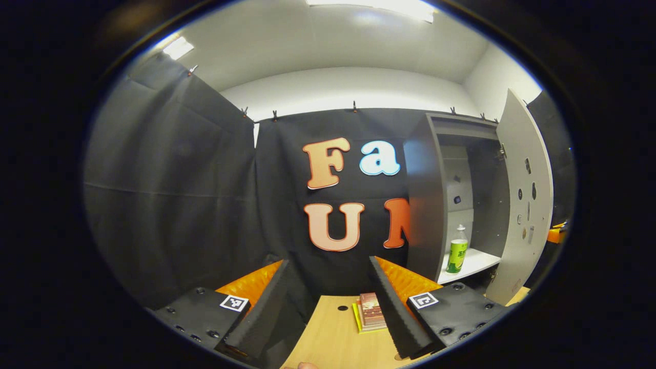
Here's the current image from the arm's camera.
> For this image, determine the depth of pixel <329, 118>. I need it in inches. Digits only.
38.8
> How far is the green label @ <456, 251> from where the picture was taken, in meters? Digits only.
0.373
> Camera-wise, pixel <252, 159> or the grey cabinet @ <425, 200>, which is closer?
grey cabinet @ <425, 200>
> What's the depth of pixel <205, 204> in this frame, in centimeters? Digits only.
53.2
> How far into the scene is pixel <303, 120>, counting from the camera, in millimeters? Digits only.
1014
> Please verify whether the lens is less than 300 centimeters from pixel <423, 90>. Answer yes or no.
Yes
